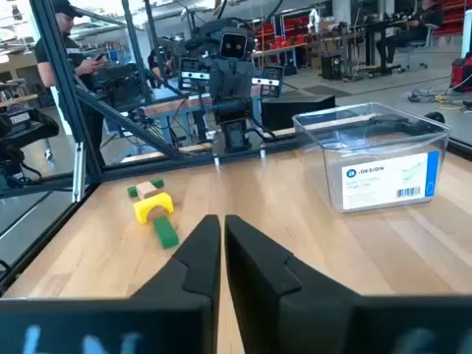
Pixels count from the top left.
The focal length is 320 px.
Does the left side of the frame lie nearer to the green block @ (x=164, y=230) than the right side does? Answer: yes
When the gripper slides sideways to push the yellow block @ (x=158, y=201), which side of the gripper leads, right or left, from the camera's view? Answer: left
